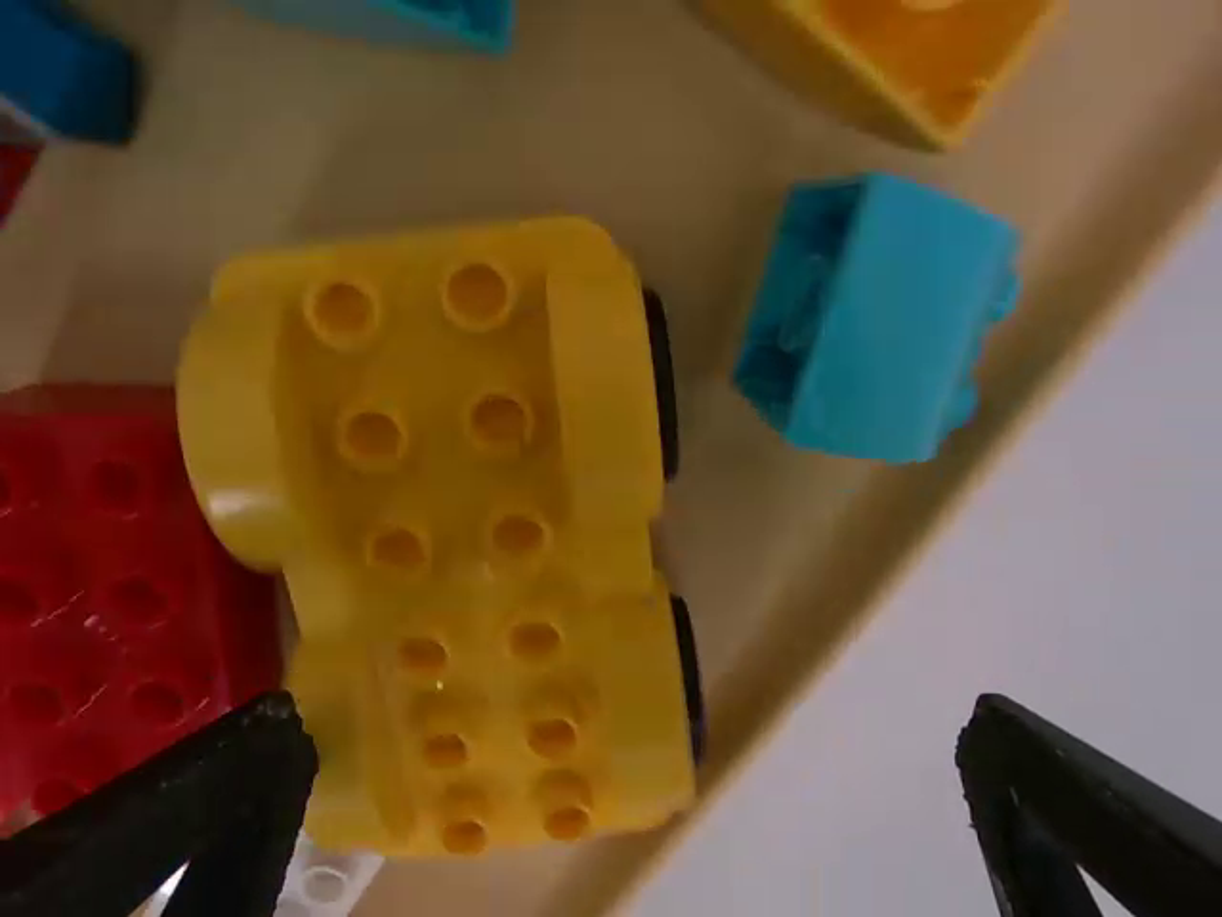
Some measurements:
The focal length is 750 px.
1. I'm about to grab the teal block at (888,316). How wide is it? Give it in millimetres.
Approximately 34 mm.
2. Compare the depth of the red block at (115,574) and the white block at (329,883); which is closer to the camera?
The red block, by the look of it.
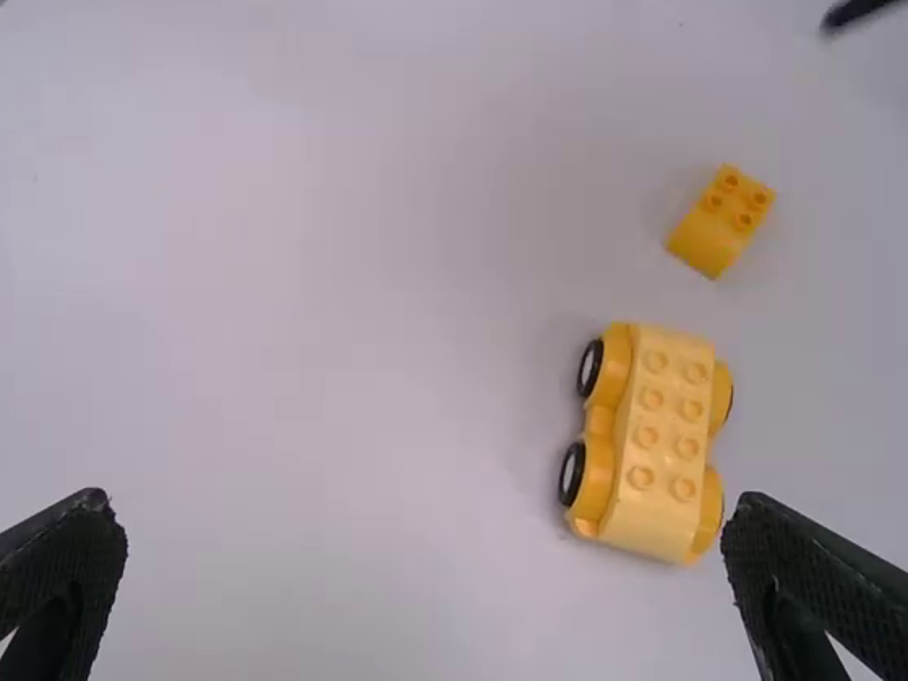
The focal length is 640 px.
3. I'm about to grab the small yellow block. How wide is it? Give it in millimetres.
Approximately 32 mm.
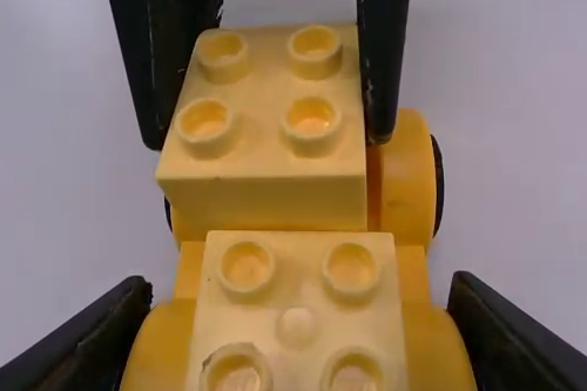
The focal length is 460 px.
4. I'm about to grab the brick. How wide is it? Give it in millimetres.
Approximately 32 mm.
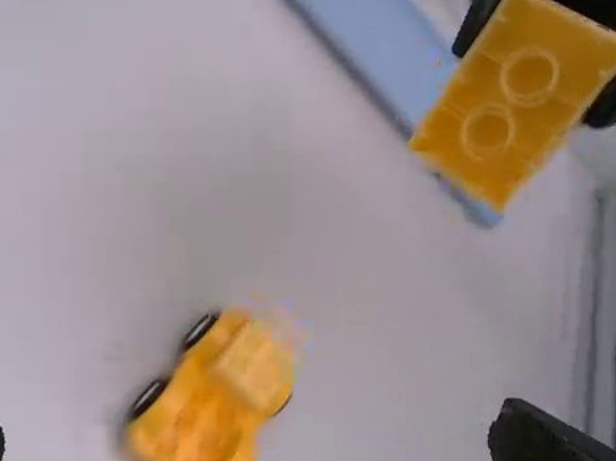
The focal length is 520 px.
5. I'm about to grab the block. How wide is it? Give it in millimetres.
Approximately 30 mm.
